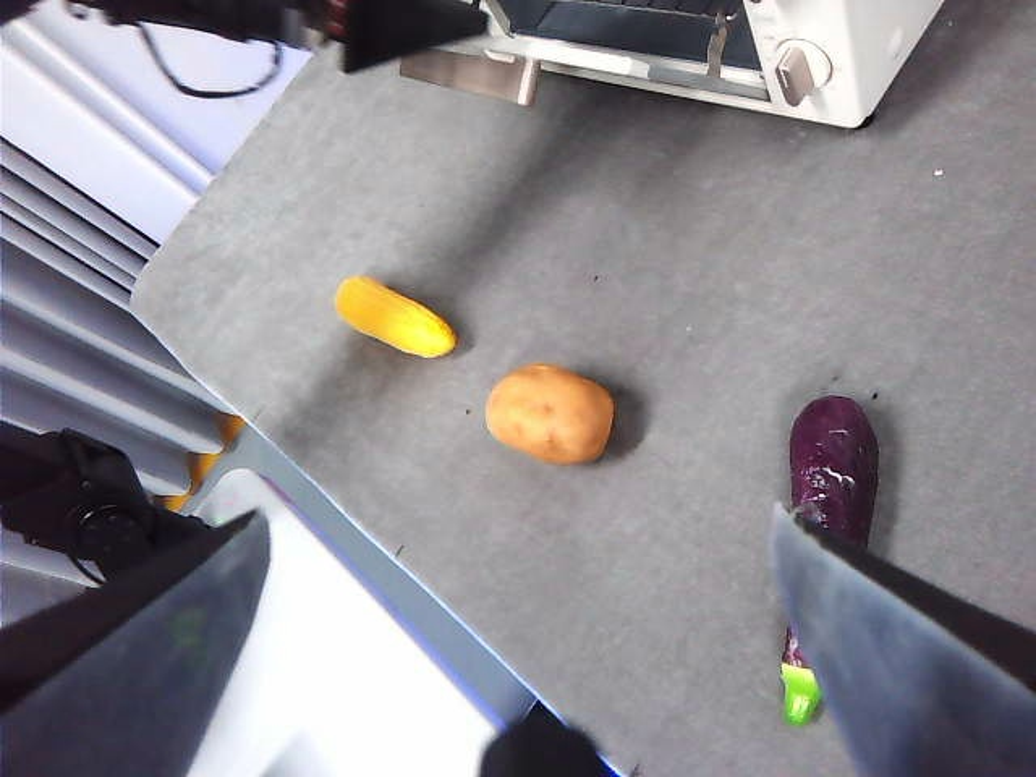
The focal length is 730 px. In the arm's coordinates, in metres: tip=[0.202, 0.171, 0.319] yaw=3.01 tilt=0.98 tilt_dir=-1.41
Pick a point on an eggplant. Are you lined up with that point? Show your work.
Eggplant: at (832, 449)
Spot straight below the gripper: (768, 728)
Error right in the picture ≈ 0.060 m
Error up in the picture ≈ 0.126 m
Picture right, in the arm's axes = (cos(yaw), sin(yaw)) = (cos(3.01), sin(3.01)) = (-0.991, 0.131)
Picture up, in the arm's axes = (-sin(yaw), cos(yaw)) = (-0.131, -0.991)
Move = error right × picture right + error up × picture up = 0.060 × (-0.991, 0.131) + 0.126 × (-0.131, -0.991) = (-0.076, -0.117) m
Target = tip + move = (0.202, 0.171) + (-0.076, -0.117) = (0.126, 0.054) m
Length of the move = √((-0.076)² + (-0.117)²) = 0.140 m
Lined up (within 0.02 m)? 0.140 ≥ 0.02, so no
